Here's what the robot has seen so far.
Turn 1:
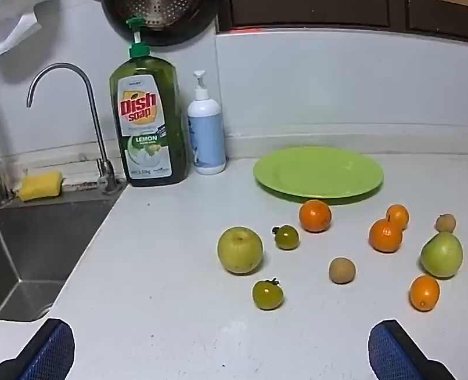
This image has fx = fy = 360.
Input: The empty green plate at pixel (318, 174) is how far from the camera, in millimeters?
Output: 609
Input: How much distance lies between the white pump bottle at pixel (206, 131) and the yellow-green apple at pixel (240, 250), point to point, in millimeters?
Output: 305
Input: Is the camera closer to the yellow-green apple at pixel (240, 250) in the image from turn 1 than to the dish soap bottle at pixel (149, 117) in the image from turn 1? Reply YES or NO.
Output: YES.
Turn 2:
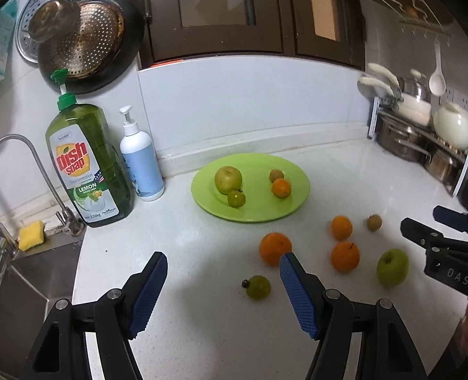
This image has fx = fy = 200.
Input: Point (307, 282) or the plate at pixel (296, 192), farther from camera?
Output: plate at pixel (296, 192)
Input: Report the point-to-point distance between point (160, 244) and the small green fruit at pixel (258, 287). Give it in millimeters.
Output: 163
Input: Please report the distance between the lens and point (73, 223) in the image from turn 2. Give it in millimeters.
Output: 305
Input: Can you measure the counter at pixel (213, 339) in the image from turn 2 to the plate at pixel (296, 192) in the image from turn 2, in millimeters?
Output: 269
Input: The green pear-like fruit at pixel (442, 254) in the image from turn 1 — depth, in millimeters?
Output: 327
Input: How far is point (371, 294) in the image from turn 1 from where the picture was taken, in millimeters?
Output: 333
